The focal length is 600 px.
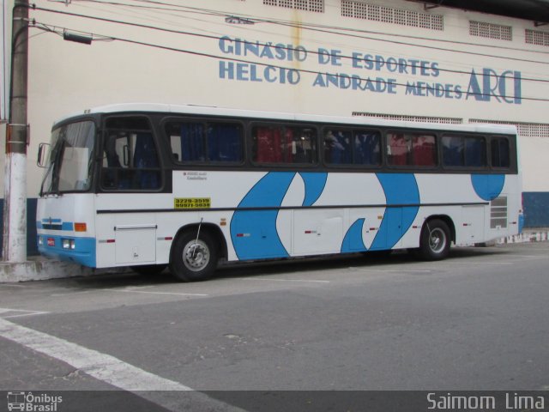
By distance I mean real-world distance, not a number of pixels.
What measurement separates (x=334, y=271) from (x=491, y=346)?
22.2 feet

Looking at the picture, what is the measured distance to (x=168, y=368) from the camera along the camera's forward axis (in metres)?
5.67

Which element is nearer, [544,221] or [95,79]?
[95,79]

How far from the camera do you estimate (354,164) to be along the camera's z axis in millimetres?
13453

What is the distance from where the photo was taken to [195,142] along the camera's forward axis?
1139 cm

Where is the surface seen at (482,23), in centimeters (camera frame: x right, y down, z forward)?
(793, -695, 2298)

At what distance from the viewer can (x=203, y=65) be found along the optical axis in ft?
55.8

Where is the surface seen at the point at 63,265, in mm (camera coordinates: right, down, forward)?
(-4533, 1283, 12977)

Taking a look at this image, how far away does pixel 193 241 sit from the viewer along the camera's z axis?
11453mm

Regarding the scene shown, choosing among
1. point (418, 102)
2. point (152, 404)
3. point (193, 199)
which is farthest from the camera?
point (418, 102)

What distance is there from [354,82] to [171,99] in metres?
6.60

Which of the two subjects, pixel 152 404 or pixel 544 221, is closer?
pixel 152 404

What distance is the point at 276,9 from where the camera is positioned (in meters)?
18.3

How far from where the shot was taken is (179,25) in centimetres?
1661

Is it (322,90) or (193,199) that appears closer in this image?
(193,199)

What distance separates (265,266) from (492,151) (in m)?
6.72

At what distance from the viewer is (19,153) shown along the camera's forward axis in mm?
12633

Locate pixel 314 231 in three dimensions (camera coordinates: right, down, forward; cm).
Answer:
(85, 54, 1287)

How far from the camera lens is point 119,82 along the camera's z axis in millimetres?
15742

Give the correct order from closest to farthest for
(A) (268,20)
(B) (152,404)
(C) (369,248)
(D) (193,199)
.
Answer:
(B) (152,404) < (D) (193,199) < (C) (369,248) < (A) (268,20)

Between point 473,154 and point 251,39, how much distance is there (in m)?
7.24

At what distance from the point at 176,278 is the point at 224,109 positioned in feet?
11.2

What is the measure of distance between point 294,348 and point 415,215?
8.75m
